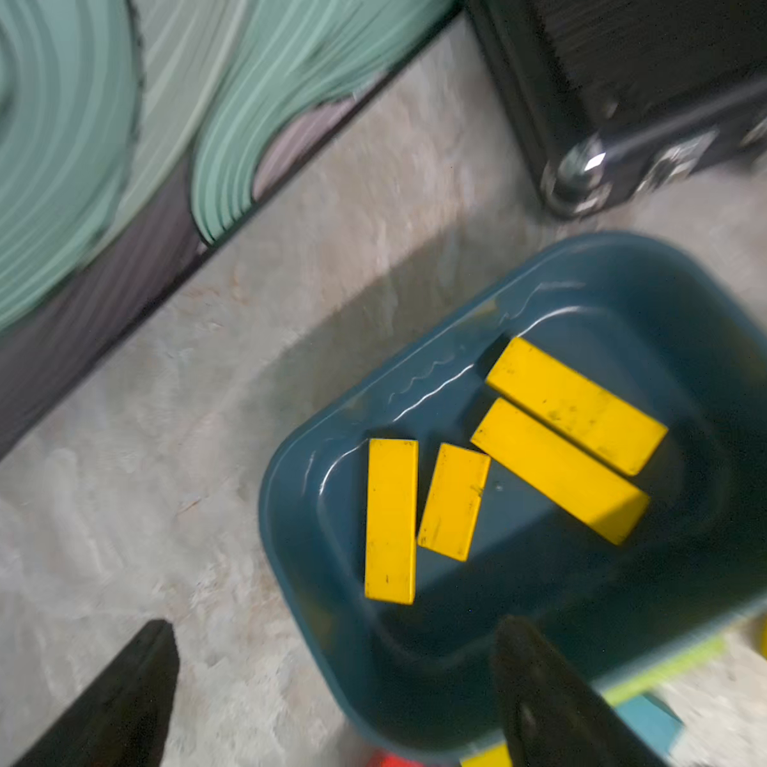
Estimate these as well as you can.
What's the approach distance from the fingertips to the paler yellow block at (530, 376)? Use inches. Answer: around 6.2 inches
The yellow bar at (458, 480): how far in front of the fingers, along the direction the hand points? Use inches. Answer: around 5.4 inches
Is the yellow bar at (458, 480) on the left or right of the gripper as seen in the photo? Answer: right
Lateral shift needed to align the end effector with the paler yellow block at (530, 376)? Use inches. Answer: 4.4 inches to the right
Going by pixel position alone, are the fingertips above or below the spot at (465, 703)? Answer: above
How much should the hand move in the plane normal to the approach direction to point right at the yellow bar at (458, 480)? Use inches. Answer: 2.8 inches to the right and 2.7 inches down
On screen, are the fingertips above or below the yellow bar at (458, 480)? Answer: below
